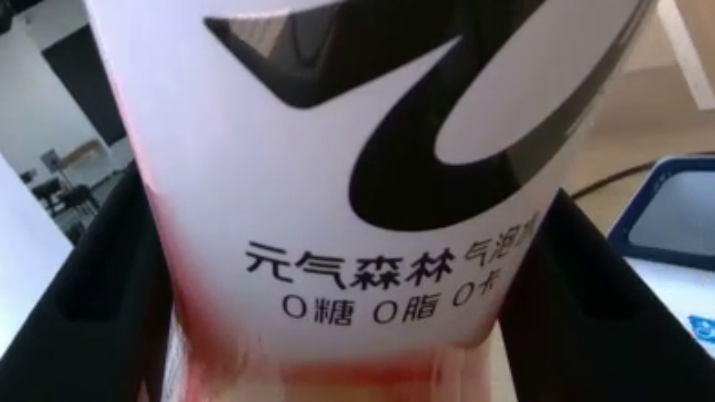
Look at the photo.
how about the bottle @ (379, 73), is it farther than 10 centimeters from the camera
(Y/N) N
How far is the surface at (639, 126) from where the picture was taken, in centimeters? ~64.0 centimeters
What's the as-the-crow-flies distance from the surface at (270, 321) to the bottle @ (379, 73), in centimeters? ~3.9 centimeters
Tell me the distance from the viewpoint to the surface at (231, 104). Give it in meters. ~0.057 meters
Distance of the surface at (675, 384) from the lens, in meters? ~0.076 meters
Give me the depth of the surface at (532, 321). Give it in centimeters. ~9.3 centimeters
